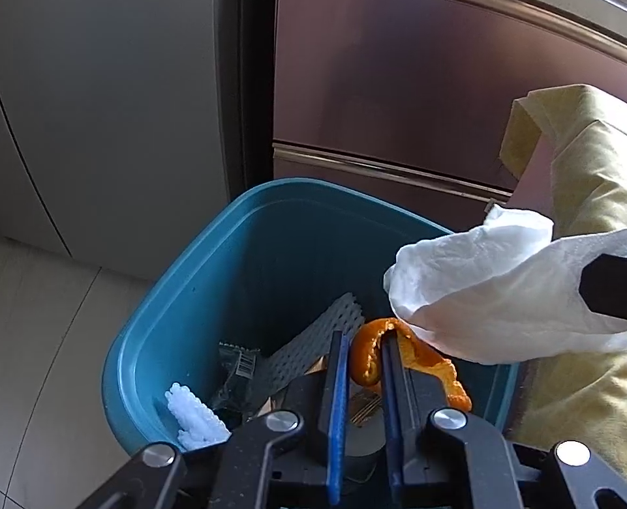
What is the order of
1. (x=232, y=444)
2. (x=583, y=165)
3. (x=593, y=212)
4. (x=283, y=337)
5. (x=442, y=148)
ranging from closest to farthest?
1. (x=232, y=444)
2. (x=593, y=212)
3. (x=583, y=165)
4. (x=283, y=337)
5. (x=442, y=148)

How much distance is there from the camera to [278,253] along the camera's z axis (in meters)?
0.287

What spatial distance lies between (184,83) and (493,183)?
51.3cm

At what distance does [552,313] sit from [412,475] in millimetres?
79

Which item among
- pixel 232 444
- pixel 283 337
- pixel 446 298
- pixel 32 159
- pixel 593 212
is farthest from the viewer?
pixel 32 159

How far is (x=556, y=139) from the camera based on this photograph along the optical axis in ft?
1.080

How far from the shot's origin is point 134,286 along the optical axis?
3.214ft

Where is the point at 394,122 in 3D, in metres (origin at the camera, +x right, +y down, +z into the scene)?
(0.121, -0.204, 0.585)

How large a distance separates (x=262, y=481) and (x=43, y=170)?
2.911 ft

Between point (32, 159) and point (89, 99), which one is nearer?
point (89, 99)

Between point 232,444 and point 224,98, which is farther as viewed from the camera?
point 224,98

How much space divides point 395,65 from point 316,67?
0.115 meters

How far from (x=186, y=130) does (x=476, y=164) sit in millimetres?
461

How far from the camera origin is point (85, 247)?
89.9 cm

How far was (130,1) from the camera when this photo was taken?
1.351ft

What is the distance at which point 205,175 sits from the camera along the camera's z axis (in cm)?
62.9

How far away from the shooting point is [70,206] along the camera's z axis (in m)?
0.780

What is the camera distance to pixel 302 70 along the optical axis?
0.552m

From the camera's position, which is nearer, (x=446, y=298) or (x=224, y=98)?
(x=446, y=298)

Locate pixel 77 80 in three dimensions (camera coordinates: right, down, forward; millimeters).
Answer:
(-388, -270, 520)

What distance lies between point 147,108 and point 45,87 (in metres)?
0.224

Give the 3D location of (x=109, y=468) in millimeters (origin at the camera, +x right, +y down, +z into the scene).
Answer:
(-457, 462, 704)

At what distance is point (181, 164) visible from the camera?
0.620 meters
